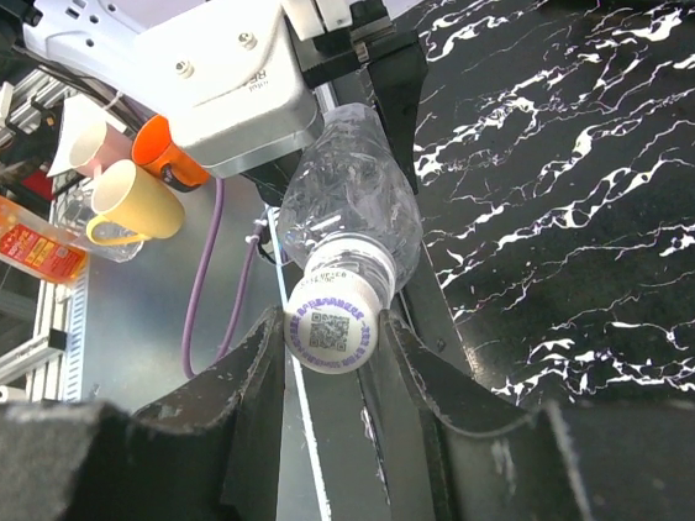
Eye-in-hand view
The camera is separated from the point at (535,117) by 0.49 m.
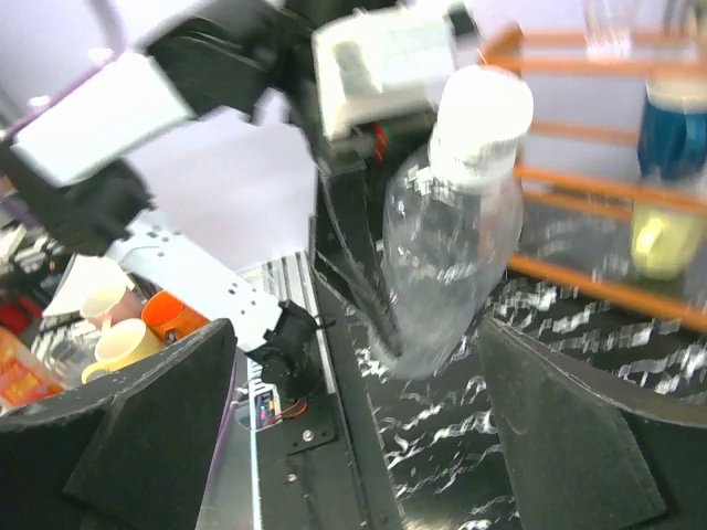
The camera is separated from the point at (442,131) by 0.15 m.
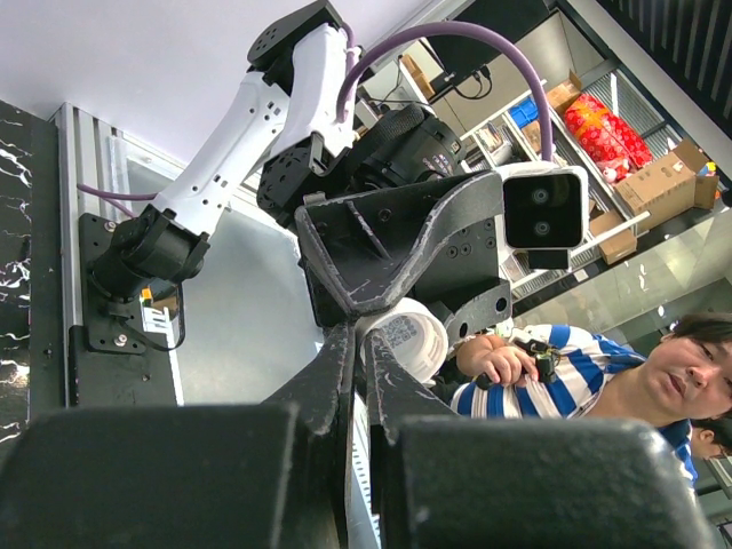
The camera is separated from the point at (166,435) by 0.03 m.
